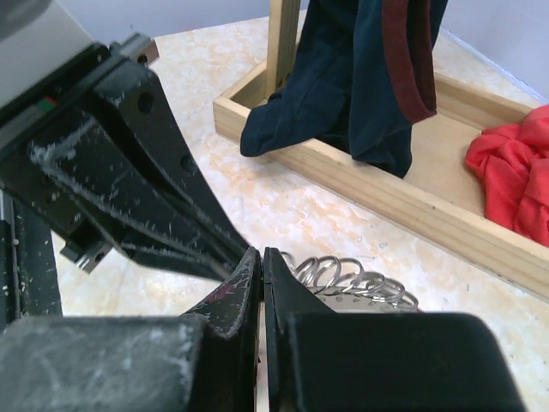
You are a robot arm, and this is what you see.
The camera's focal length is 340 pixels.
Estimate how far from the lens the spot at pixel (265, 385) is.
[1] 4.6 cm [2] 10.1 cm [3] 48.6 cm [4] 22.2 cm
[2]

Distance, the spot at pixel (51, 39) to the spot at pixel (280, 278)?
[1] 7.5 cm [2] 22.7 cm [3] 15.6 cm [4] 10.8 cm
[4]

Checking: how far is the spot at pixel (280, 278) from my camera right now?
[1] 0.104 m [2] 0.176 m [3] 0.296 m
[1]

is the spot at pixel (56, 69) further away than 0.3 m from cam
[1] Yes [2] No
[2]

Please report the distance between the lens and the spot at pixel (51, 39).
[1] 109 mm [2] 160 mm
[1]

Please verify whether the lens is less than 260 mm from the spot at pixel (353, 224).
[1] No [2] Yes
[1]

